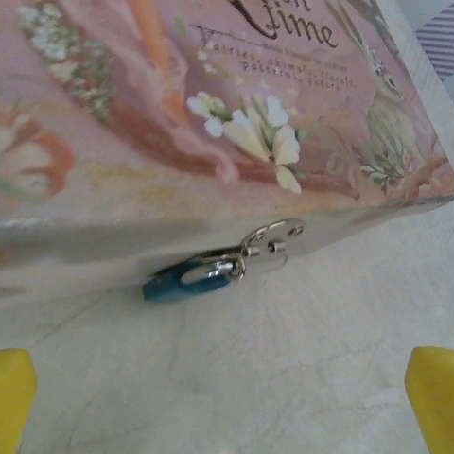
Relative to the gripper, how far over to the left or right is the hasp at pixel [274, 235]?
Best guess: 1.6 cm to the right.

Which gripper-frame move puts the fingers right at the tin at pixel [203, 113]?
0.4 cm to the left, 5.8 cm up and 2.5 cm forward to reach the tin at pixel [203, 113].

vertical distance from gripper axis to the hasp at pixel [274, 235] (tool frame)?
Jog 2.2 cm up.

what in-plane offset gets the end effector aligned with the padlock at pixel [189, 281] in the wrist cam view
Just 0.9 cm to the left and 0.6 cm up.

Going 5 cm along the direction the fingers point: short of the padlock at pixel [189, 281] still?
No.

